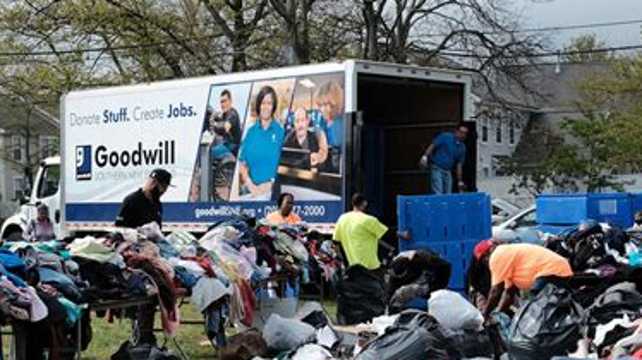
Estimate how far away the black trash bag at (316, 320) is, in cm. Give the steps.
Edge pixels: (301, 319), (328, 319)
True size ≈ 28.6 cm
Size in the image = 328 − 301 = 27 px
Focal length ≈ 1000 px
Depth = focal length × true size / size in the image = 1000 × 28.6 / 27 = 1059.3 cm
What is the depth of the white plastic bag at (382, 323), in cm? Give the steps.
Edge pixels: (376, 334), (399, 314)
True size ≈ 27.7 cm
Size in the image = √((399 − 376)² + (334 − 314)²) = 30 px
Depth = focal length × true size / size in the image = 1000 × 27.7 / 30 = 923.3 cm
